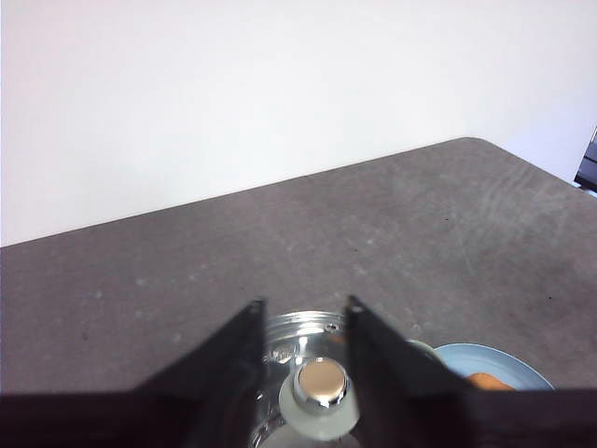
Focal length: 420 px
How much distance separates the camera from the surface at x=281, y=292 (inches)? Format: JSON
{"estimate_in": 26.9}
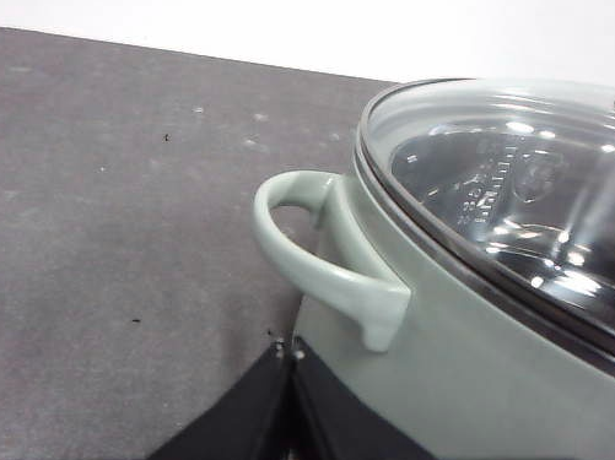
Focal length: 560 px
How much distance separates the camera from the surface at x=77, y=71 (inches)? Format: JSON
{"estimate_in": 23.8}
